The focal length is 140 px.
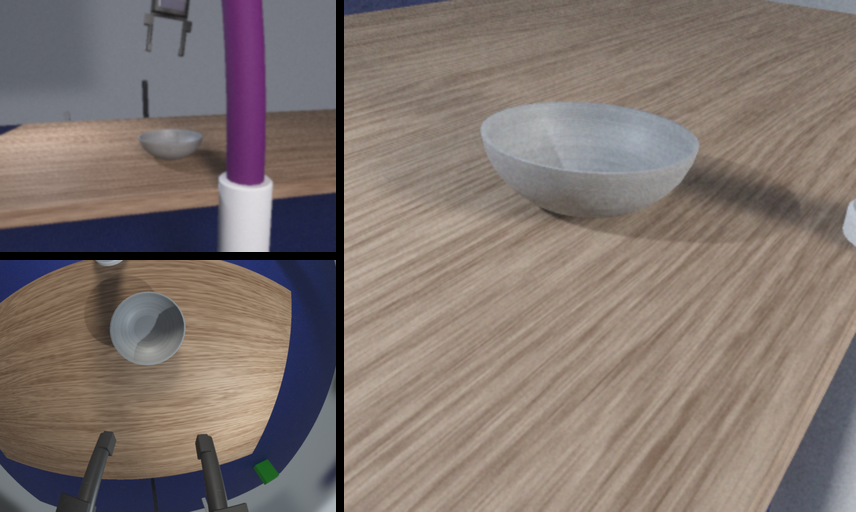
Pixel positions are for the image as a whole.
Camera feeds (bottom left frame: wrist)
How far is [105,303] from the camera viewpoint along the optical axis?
0.270 metres

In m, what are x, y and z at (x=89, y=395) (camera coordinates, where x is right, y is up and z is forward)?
(-0.229, -0.026, 0.357)

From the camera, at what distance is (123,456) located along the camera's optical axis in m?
0.480

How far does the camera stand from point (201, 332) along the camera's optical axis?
33.8 cm

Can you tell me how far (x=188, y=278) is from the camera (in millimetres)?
274

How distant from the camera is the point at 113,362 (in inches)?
13.17

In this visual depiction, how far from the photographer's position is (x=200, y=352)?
1.184ft

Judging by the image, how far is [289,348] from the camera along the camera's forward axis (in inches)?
43.94

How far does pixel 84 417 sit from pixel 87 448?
0.520 feet

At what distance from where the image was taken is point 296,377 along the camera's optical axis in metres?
1.331

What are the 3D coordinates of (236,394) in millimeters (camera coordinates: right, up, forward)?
(239, -30, 442)

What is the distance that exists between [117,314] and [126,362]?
4.92 inches

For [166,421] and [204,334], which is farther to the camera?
[166,421]

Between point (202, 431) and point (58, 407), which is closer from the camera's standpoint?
point (58, 407)

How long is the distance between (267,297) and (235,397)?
37.2cm

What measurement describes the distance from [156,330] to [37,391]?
0.435m

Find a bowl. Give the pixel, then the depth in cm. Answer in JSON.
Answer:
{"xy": [147, 328], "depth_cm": 31.1}
